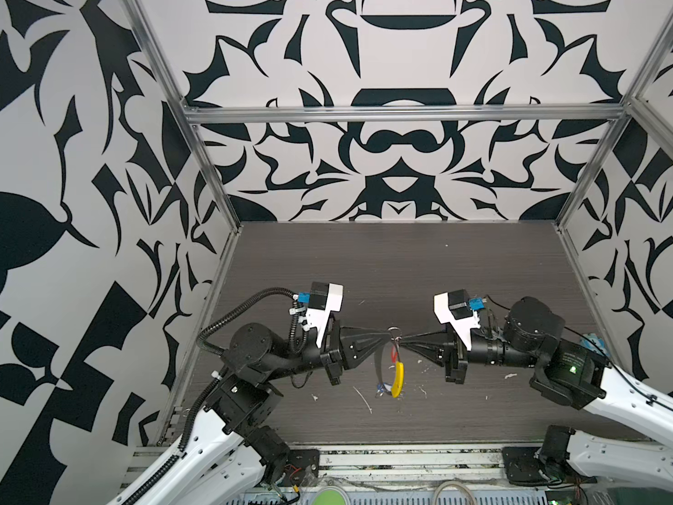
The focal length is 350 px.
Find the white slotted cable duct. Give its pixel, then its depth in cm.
(482, 500), 72.1 cm
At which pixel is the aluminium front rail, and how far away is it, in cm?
(371, 466), 76.2 cm
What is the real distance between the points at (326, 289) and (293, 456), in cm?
49.1
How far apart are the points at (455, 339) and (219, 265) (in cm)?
94.0
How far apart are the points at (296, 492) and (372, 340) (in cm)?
41.7
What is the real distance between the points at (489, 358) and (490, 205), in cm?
82.2
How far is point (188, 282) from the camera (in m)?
0.998
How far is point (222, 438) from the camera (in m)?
0.466
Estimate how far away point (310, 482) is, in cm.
73.0
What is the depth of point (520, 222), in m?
1.258
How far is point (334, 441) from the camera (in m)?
0.791
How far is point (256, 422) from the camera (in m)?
0.503
